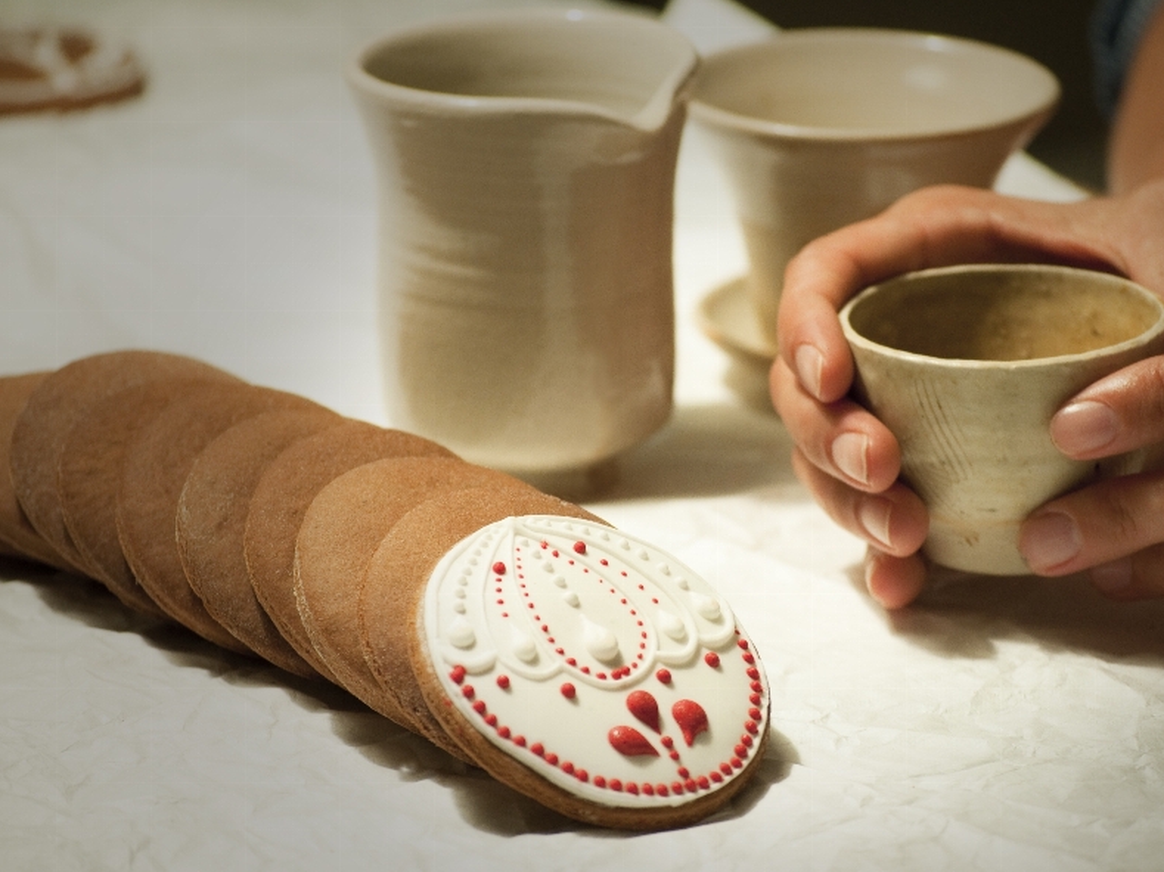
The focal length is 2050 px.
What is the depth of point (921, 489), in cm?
43.7
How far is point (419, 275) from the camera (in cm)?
48.1
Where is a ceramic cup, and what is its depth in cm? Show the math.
Pixel: (528, 232)
Edge pixels: (524, 15), (528, 475)
Apparent size = sqrt((528 - 524)^2 + (475 - 15)^2) = 460 px
Real size ≈ 10.8 cm
Distance from the camera = focal length * real size / apparent size = 2050 * 10.8 / 460 = 48.1 cm
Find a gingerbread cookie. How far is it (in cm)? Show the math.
Pixel: (592, 673)
Edge pixels: (430, 576), (751, 770)
Apparent size = sqrt((751 - 430)^2 + (770 - 576)^2) = 375 px
Real size ≈ 7.2 cm
Distance from the camera = focal length * real size / apparent size = 2050 * 7.2 / 375 = 39.4 cm
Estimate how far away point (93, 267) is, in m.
0.63
